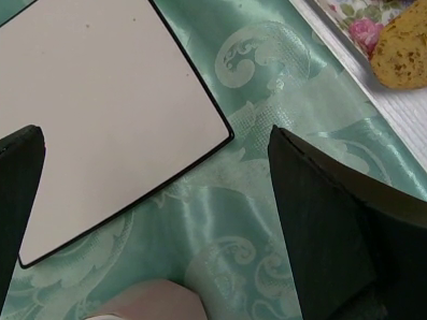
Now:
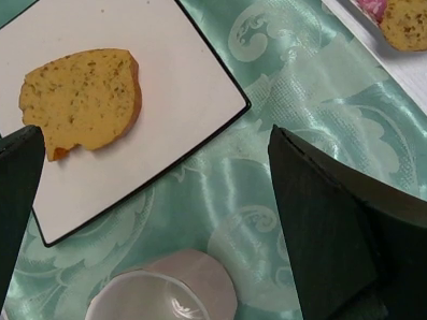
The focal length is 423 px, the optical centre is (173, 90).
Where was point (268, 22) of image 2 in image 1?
[256, 47]
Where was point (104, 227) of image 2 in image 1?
[83, 248]
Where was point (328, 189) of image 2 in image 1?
on the gripper
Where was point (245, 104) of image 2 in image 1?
[228, 133]
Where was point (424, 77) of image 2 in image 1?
[413, 115]
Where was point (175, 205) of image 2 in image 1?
[154, 231]
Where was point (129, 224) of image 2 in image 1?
[107, 248]
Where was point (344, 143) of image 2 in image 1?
hidden
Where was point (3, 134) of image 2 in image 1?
out of view
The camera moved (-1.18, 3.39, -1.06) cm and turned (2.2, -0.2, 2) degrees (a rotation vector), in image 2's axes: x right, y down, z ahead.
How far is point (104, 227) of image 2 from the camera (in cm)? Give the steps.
In image 1: (83, 248)
Lens distortion: small
Without the rotation = (83, 248) rotated by (-2.2, 0.2, -2) degrees = (89, 270)
Shift in y = 270 − 227 = 43 px
Pixels from centre = 270 − 90 = 180 px
Depth = (focal length × move down − pixels from centre × move ahead) / shift = (423 × 3.39 − 180 × (-1.06)) / 43 = (1433.97 − (-190.8)) / 43 = 1624.77 / 43 = 37.8 cm
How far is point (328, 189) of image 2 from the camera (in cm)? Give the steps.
In image 1: it moves with the camera, so can't triangulate
Depth by eye ≈ 9.7 cm
